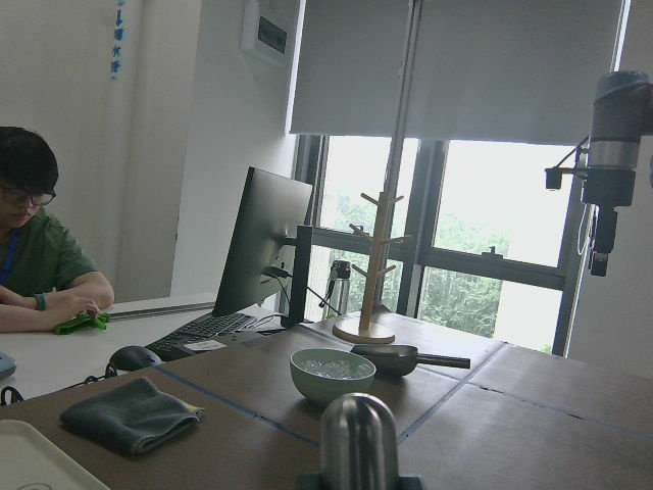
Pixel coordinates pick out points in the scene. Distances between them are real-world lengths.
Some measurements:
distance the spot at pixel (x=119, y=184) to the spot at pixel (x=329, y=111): 4.2 feet.
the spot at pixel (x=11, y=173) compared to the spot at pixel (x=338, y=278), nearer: The spot at pixel (x=11, y=173).
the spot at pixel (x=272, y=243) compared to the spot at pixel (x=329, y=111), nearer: The spot at pixel (x=272, y=243).
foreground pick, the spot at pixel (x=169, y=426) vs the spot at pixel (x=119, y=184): The spot at pixel (x=169, y=426).
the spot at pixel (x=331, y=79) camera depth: 9.5 feet.
